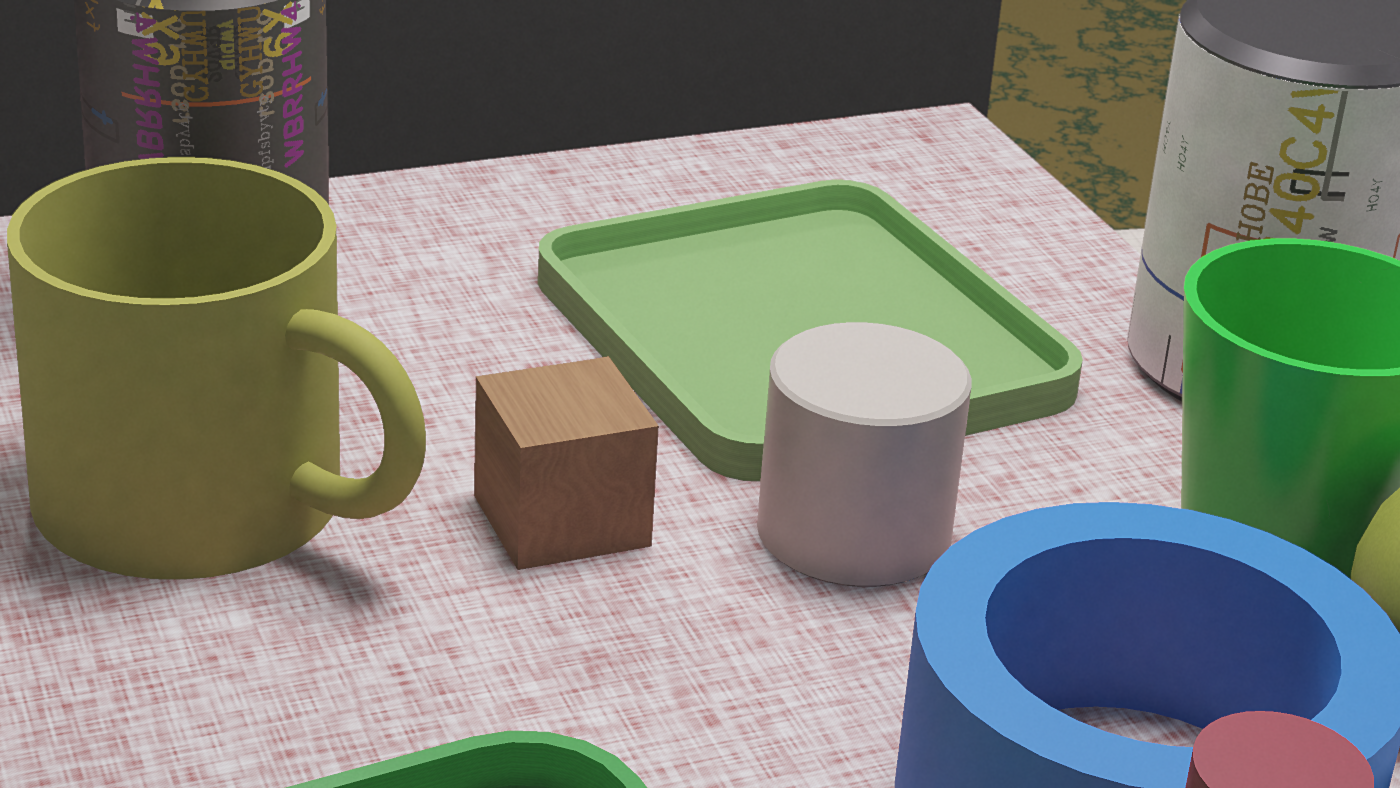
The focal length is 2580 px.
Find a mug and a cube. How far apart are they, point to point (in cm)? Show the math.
Mug: at (192, 382), depth ≈ 60.7 cm
Cube: at (564, 462), depth ≈ 63.5 cm
Offset across the image ≈ 8.8 cm
Depth offset = 63.5 − 60.7 = 2.8 cm
Distance = √(offset across the image² + depth offset²) = √(8.8² + 2.8²) = 9.2 cm
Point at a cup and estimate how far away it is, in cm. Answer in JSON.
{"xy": [1285, 413], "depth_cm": 61.4}
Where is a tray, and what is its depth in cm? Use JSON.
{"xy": [779, 280], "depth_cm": 78.1}
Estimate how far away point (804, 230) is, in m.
0.811
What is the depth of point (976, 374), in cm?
73.8
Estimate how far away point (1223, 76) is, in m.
0.686
